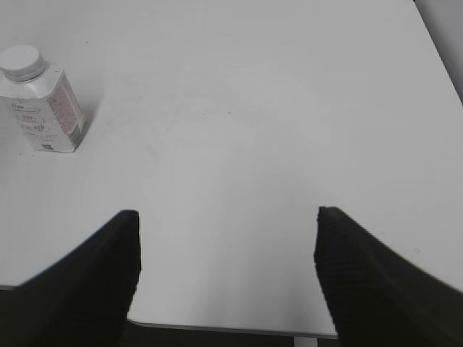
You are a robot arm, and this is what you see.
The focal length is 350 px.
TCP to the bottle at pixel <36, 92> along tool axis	26.4 centimetres.
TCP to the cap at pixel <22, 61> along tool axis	26.6 centimetres.
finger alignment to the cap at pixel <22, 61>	Left by 19.9 centimetres; up by 1.6 centimetres.
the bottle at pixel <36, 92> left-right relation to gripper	Left.
